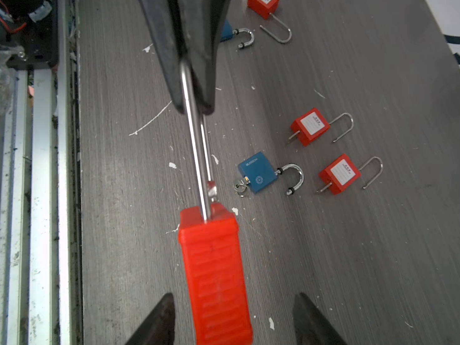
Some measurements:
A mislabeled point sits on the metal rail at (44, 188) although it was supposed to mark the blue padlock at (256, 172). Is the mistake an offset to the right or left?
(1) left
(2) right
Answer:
1
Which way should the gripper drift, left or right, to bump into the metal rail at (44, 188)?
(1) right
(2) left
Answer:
2
